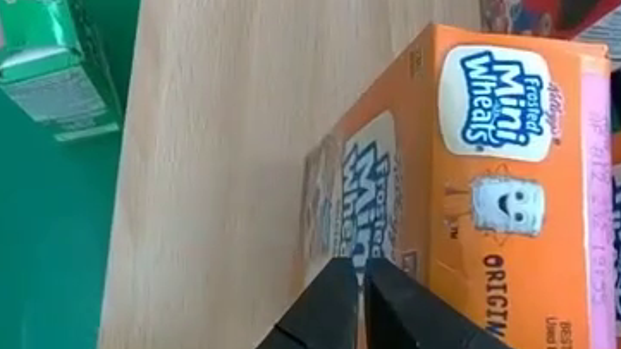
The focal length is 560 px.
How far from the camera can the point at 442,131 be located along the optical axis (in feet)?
0.34

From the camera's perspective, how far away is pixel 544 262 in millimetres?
100

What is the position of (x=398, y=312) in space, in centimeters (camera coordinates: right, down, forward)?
(1.3, 2.0, 8.0)

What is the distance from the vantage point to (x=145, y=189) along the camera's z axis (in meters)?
0.21

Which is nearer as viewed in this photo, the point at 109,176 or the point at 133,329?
the point at 133,329

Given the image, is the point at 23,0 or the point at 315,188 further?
the point at 23,0

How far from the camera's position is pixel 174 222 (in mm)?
211

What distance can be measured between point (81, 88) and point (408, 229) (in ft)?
0.70

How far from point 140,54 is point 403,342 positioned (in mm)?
183

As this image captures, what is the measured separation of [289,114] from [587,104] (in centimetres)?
13.5

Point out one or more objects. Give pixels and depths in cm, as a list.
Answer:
- shelf (227, 91): 22.6 cm
- orange cereal box (468, 196): 10.2 cm

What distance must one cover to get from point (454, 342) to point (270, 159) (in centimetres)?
15.9

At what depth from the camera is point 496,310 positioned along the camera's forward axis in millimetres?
97

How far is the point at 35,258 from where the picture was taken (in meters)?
0.33

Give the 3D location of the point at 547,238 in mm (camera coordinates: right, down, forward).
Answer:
(44, 12, 102)

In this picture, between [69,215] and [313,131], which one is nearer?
[313,131]

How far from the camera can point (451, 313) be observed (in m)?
0.08

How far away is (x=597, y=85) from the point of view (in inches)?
4.43
